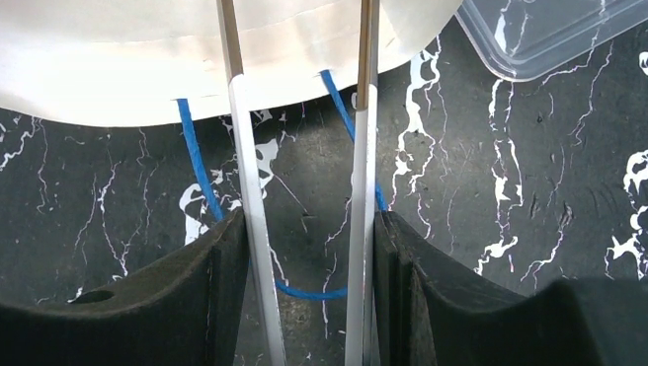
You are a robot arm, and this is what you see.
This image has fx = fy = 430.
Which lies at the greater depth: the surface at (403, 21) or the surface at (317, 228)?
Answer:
The surface at (317, 228).
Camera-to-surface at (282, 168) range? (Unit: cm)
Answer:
27.7cm.
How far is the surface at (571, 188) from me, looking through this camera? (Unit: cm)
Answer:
27.3cm.
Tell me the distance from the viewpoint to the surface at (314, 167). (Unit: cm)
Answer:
27.6cm.
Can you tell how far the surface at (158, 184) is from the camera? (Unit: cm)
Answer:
27.8cm.
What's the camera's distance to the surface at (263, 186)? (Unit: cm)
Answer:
27.7cm.
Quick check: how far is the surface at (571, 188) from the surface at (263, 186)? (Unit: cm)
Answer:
20.0cm.
